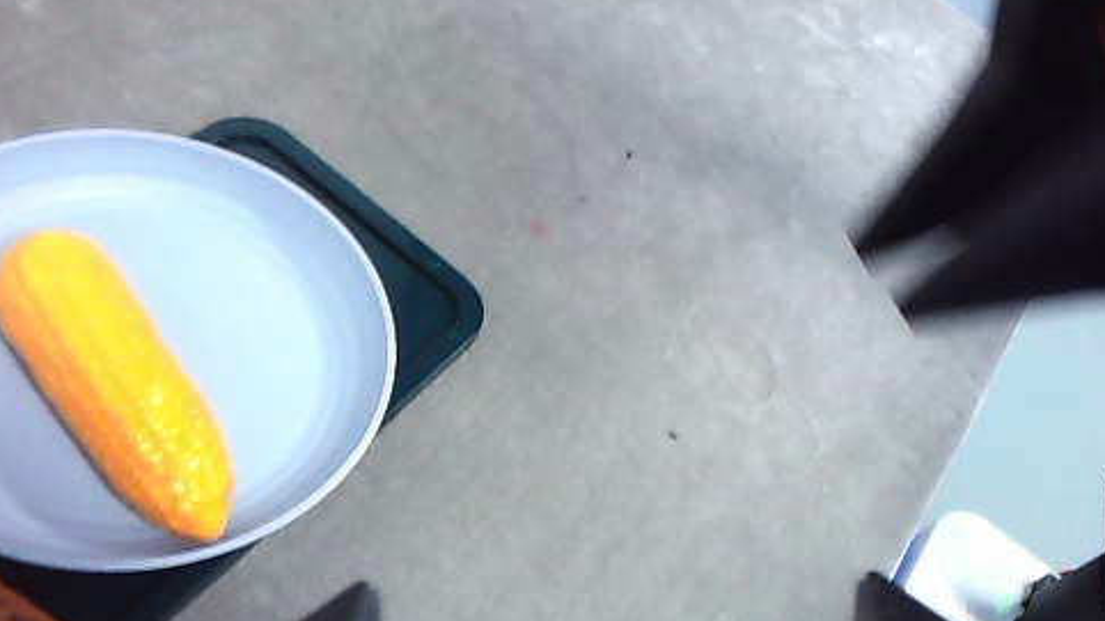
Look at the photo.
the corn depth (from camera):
39.3 centimetres
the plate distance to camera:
48.7 centimetres
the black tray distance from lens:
51.2 centimetres
